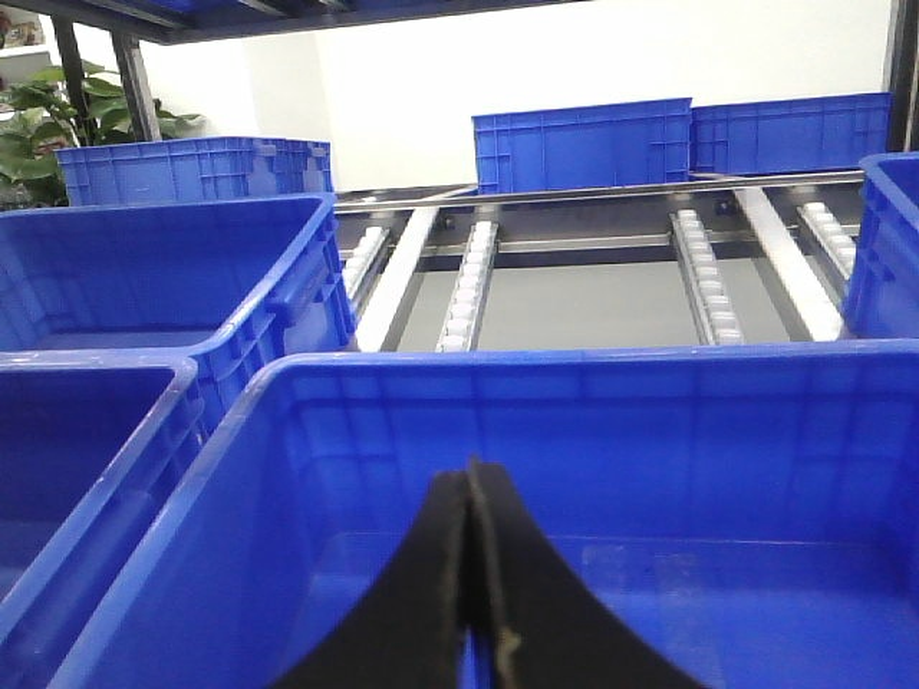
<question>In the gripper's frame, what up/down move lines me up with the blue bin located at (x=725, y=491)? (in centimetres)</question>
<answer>The up/down move of the end effector in its own frame that lines it up with the blue bin located at (x=725, y=491) is 19.7 centimetres down.</answer>
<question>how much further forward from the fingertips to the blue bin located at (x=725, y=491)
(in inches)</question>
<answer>The blue bin located at (x=725, y=491) is 12.0 inches ahead.</answer>
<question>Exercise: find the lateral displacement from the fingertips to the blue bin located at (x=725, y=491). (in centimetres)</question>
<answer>Looks like 17.8 centimetres right.</answer>
